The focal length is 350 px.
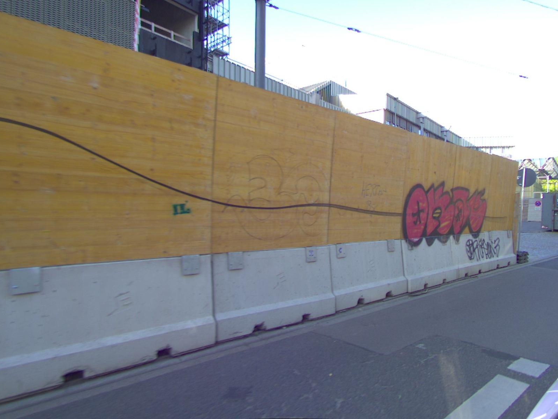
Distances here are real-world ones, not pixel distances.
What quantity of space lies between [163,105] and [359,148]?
3.21 m

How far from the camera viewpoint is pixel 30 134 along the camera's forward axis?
304cm

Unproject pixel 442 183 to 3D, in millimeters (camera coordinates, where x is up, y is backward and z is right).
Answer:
(547, -7315, 3515)

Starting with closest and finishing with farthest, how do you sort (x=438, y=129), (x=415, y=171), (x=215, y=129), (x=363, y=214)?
(x=215, y=129)
(x=363, y=214)
(x=415, y=171)
(x=438, y=129)

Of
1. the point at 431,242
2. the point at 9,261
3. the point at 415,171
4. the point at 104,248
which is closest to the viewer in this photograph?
the point at 9,261

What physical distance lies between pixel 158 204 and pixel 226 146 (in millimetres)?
1032

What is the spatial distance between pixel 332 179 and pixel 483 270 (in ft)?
19.1

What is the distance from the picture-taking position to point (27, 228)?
3.07 metres

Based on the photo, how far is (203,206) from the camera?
13.3 feet

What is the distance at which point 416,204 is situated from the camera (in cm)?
683

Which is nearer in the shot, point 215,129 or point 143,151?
point 143,151

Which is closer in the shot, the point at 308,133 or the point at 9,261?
the point at 9,261

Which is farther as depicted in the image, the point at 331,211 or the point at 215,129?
the point at 331,211

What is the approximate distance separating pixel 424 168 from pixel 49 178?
20.6 feet

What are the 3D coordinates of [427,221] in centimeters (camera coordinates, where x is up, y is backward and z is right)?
(-23, -716, 312)

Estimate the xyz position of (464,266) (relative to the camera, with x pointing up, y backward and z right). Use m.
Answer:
(-1.27, -7.93, 4.32)

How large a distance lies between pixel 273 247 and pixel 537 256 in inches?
455

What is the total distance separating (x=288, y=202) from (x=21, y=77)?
3113 mm

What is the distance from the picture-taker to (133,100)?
352cm

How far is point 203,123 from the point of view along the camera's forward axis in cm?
400

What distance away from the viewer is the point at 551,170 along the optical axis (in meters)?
57.5

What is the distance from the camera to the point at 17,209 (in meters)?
3.02

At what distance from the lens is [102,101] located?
3355mm
